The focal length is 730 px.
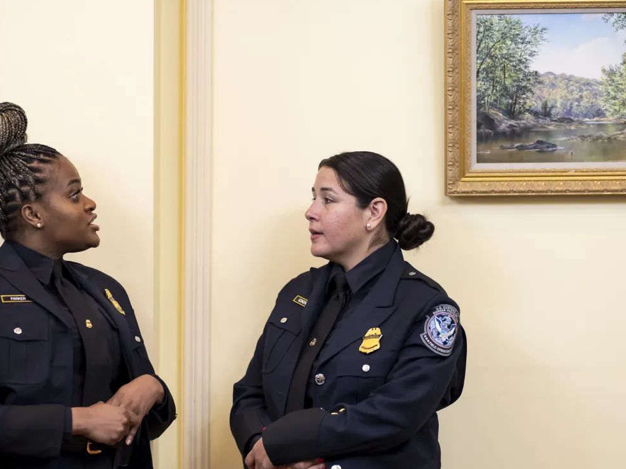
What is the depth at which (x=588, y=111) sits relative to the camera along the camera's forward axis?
299cm

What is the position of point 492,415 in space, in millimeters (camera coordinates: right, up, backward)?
(732, -741, -2983)

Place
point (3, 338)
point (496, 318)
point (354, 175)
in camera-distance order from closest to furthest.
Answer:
point (3, 338), point (354, 175), point (496, 318)

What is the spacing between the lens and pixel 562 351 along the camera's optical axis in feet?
9.75

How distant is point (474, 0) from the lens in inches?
116

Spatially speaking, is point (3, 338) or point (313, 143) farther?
point (313, 143)

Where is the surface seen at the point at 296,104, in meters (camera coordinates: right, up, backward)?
(-0.07, 0.54, -3.04)

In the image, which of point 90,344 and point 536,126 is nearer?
point 90,344

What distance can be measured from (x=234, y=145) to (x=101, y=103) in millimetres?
634

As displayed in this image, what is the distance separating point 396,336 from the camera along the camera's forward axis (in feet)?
7.01

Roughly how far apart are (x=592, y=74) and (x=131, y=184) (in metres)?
1.90

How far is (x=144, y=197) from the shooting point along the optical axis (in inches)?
102

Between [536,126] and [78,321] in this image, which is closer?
[78,321]

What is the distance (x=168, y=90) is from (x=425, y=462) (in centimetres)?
167

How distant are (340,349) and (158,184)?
102cm

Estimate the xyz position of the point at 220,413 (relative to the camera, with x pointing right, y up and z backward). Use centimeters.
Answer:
(-39, -75, -303)

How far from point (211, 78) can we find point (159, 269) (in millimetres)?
854

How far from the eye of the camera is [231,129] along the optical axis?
10.0ft

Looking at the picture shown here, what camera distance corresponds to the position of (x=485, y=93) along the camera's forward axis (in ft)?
9.81

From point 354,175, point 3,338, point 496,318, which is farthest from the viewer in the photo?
point 496,318

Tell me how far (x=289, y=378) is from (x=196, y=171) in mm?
1150

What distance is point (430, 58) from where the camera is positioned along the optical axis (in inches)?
119

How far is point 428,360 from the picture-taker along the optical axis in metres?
2.09
